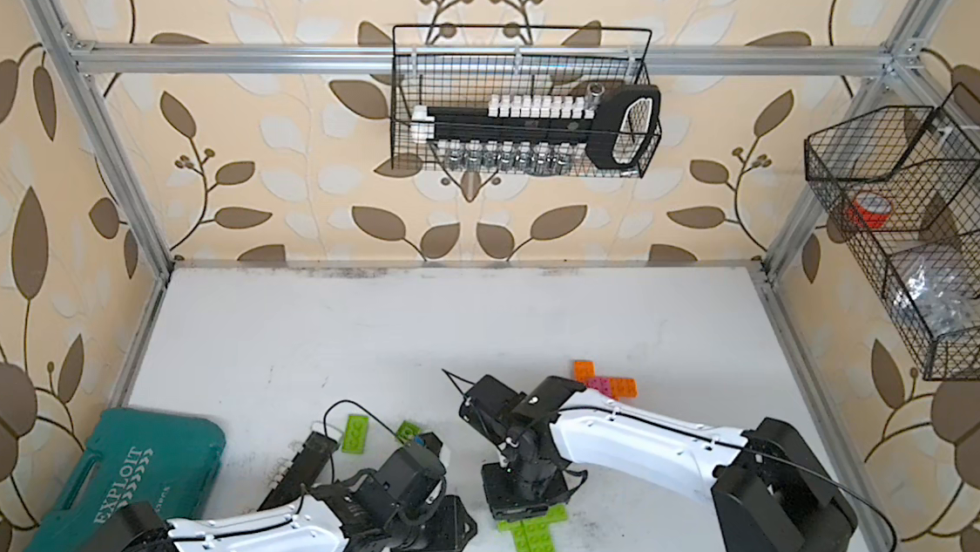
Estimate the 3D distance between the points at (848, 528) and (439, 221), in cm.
83.1
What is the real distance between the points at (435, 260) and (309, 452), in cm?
47.4
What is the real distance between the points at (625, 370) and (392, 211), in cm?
49.7
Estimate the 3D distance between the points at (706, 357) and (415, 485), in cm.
65.0
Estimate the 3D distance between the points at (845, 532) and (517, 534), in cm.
45.5
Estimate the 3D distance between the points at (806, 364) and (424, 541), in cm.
80.2
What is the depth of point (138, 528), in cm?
46.9
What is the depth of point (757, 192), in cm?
113.0
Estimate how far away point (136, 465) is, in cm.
91.2
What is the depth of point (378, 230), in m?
1.209
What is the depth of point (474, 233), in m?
1.214
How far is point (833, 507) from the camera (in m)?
0.512
